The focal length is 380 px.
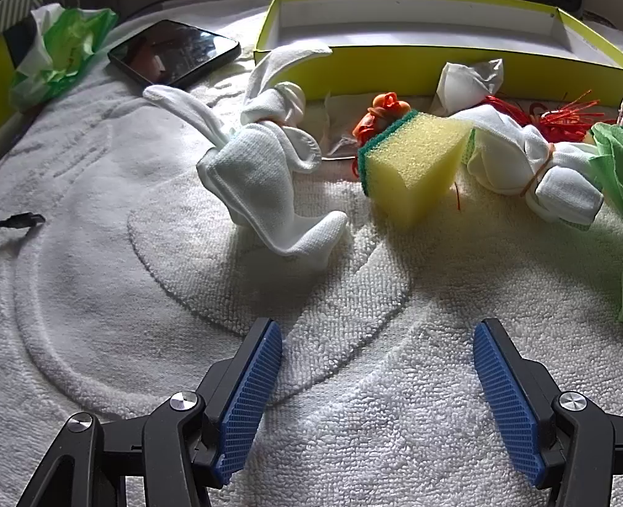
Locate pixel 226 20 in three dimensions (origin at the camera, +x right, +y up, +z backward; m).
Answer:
(-0.103, 0.249, -0.352)

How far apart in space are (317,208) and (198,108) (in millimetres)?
66

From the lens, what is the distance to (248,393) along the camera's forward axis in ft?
0.298

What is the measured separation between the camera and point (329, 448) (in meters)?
0.100

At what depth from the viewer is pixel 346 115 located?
19.2cm

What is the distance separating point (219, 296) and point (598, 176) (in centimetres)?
15.2

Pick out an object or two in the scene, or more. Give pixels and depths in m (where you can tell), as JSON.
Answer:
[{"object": "green plastic bag", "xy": [63, 49]}, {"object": "black phone", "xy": [174, 52], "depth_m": 0.269}, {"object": "shallow yellow-green box", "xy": [439, 56]}, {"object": "yellow sponge", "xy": [413, 173], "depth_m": 0.126}, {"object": "tied white cloth", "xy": [532, 173], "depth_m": 0.129}, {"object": "knotted white cloth", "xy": [267, 184], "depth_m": 0.137}]

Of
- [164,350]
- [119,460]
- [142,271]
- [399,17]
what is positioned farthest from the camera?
[399,17]

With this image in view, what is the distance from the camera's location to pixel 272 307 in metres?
0.133

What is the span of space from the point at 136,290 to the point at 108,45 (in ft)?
1.150

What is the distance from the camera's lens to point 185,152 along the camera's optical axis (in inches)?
7.78

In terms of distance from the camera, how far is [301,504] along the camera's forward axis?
0.091 metres

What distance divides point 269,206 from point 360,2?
25.2 cm

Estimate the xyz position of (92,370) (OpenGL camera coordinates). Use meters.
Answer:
(-0.085, -0.044, -0.122)

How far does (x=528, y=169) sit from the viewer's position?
0.422ft

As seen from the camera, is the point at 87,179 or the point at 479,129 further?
the point at 87,179

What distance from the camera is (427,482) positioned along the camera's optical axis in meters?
0.090

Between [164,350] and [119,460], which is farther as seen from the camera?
[164,350]
